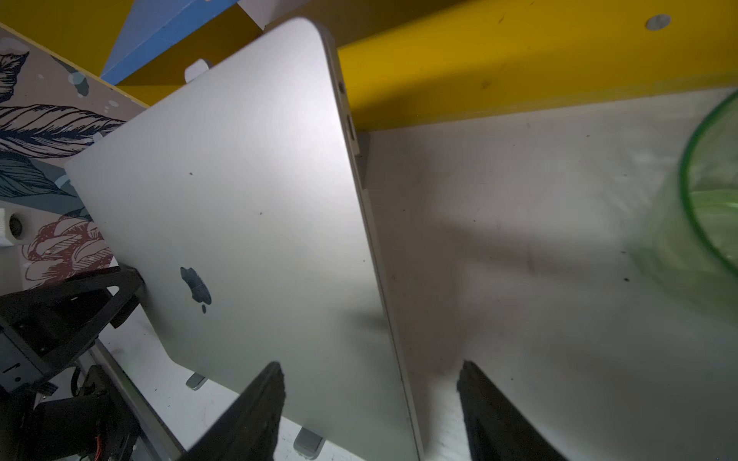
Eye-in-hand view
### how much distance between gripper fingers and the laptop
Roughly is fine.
10 centimeters.

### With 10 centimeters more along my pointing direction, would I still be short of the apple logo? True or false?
False.

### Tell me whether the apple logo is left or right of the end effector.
Left.

